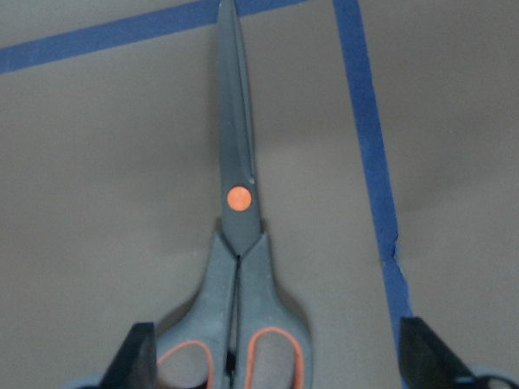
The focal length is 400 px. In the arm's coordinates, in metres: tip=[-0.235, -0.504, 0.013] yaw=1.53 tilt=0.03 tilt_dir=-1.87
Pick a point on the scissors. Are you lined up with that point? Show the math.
Scissors: pixel (238, 277)
Where the gripper would land: (273, 313)
Gap right in the picture ≈ -0.015 m
Gap up in the picture ≈ 0.016 m
Picture right, in the arm's axes = (cos(yaw), sin(yaw)) = (cos(1.53), sin(1.53)) = (0.041, 0.999)
Picture up, in the arm's axes = (-sin(yaw), cos(yaw)) = (-0.999, 0.041)
Move = gap right * picture right + gap up * picture up = -0.015 * (0.041, 0.999) + 0.016 * (-0.999, 0.041) = (-0.017, -0.014) m
New position = tip + move = (-0.235, -0.504) + (-0.017, -0.014) = (-0.252, -0.518) m
Distance to move = sqrt((-0.017)^2 + (-0.014)^2) = 0.022 m
Lined up (within 0.02 m)? 0.022 >= 0.02, so no
